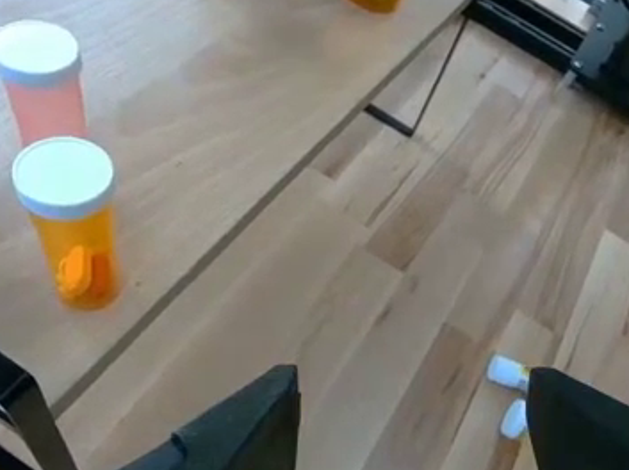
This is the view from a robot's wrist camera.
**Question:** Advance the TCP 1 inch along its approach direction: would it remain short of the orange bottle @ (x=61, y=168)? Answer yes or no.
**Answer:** Yes.

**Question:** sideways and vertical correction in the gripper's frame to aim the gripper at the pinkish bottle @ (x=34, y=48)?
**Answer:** 0.119 meters left, then 0.067 meters up.

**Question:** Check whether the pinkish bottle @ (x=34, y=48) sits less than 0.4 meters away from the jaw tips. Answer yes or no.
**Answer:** Yes.

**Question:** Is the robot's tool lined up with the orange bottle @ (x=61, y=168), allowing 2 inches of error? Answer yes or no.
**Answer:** No.

